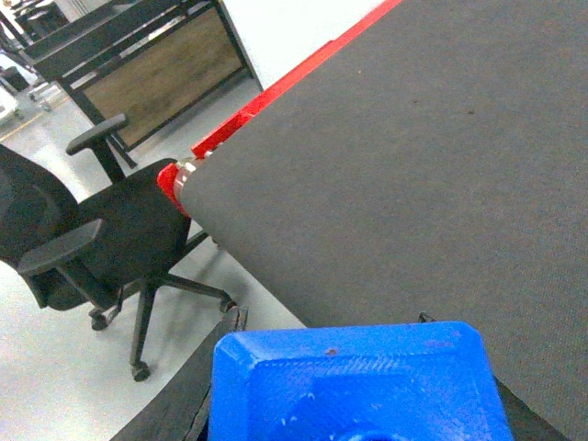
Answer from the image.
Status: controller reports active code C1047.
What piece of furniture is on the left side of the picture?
A black office chair
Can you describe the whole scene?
A dark grey flat surface with a red strip along one edge fills much of the view, and a shiny blue object is close to the camera at the bottom. Beyond the surface, a black chair with armrests and casters stands on a pale floor.
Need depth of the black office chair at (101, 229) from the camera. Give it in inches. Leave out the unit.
34.4
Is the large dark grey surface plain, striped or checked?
Plain
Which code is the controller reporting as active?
The controller is reporting code C1047.
